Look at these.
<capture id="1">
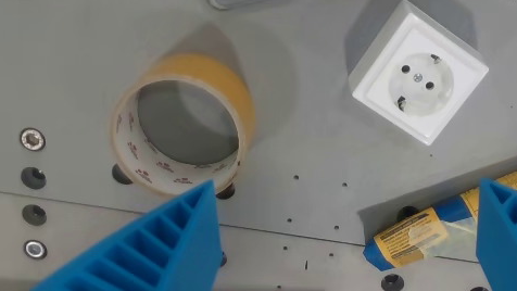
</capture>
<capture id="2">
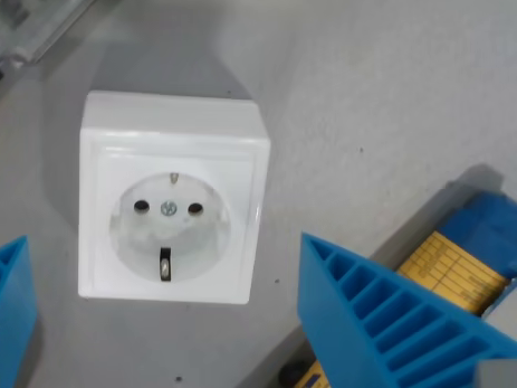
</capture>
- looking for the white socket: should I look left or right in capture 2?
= left
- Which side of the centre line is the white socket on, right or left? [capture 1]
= right
